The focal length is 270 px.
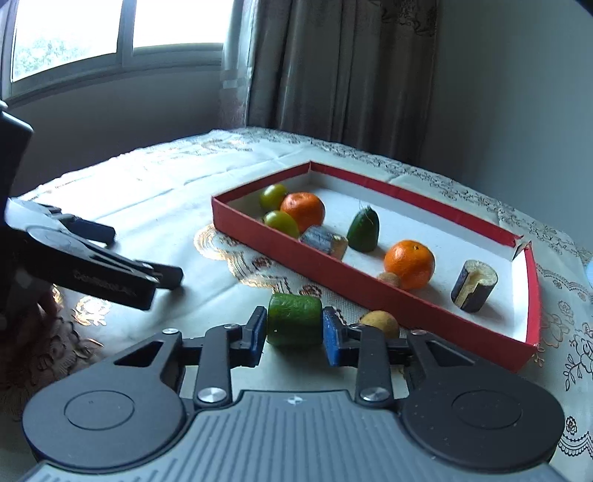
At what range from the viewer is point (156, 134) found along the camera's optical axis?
2.681 feet

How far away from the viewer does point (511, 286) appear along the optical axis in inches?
9.01

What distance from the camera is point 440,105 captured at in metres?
1.02

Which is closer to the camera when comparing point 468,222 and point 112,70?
point 468,222

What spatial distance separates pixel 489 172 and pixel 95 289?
123.3cm

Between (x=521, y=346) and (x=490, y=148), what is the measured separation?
1077 mm

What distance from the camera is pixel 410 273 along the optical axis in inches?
8.10

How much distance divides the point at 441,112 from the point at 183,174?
1.16 metres

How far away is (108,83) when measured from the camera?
0.65 m

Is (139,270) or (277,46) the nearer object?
(139,270)

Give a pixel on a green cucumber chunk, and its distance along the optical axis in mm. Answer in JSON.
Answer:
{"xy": [295, 319], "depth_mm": 140}

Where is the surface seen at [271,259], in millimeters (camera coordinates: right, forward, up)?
(-20, 246, -11)

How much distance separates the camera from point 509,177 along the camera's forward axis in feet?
2.68

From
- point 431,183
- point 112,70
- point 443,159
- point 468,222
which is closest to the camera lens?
point 468,222

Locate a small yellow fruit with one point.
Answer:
(380,323)

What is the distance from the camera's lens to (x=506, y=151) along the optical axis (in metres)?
0.80

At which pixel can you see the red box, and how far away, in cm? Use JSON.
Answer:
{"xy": [334, 276], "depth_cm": 20.5}

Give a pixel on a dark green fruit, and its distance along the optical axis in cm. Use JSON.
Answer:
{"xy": [363, 230], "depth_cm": 25.6}

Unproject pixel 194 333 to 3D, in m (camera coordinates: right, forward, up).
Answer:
(-0.066, 0.171, -0.058)

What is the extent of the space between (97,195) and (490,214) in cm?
64.0

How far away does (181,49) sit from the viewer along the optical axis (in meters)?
0.71
